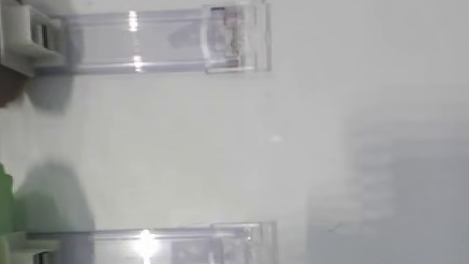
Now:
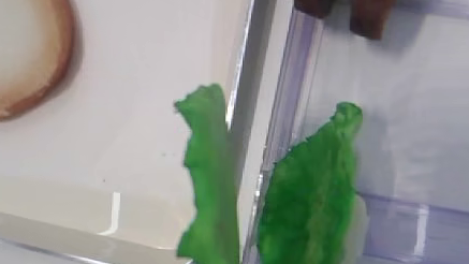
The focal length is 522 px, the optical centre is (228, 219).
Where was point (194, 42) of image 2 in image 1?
out of view
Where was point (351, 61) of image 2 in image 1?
[26, 125]
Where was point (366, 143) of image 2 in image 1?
[56, 189]
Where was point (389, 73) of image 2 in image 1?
[58, 128]
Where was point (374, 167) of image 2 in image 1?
[68, 209]
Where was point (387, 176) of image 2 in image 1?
[81, 213]
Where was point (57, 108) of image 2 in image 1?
out of view
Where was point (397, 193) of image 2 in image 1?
[92, 226]
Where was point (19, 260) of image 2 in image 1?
out of view
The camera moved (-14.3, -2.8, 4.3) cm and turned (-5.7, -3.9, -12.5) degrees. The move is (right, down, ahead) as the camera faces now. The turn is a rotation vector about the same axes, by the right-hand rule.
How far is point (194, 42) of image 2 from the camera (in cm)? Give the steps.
Same point in image 1: out of view, so can't triangulate
Depth: about 28.1 cm
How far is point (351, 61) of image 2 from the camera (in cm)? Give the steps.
Same point in image 1: (26, 125)
Lens distortion: small
Without the rotation = (26, 125) rotated by (5.7, 3.9, 12.5) degrees = (91, 35)
Disparity in x = 91 - 351 = -260 px
Pixels from centre = 91 - 228 = -137 px
Depth = (focal length * move right - pixels from centre * move ahead) / disparity = (522 * (-14.3) - (-137) * 4.3) / (-260) = (-7464.6 - (-589.1)) / (-260) = -6875.5 / (-260) = 26.4 cm
